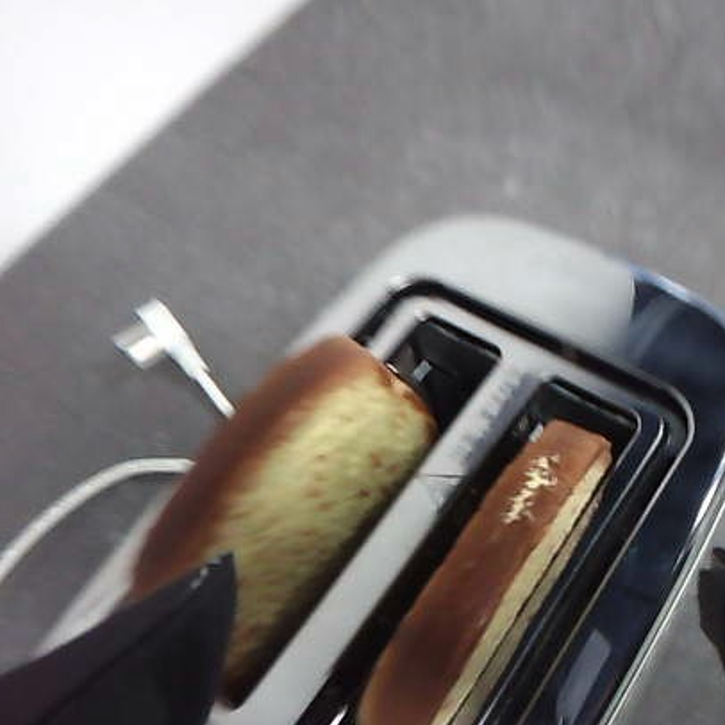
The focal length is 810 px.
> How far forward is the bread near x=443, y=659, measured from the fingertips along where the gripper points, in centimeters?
Around 4.7 cm to go.
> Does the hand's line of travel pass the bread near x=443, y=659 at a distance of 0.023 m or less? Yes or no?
no
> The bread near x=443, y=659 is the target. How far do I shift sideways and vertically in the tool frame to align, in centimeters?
Move the gripper 0.6 cm to the left and 5.1 cm down.
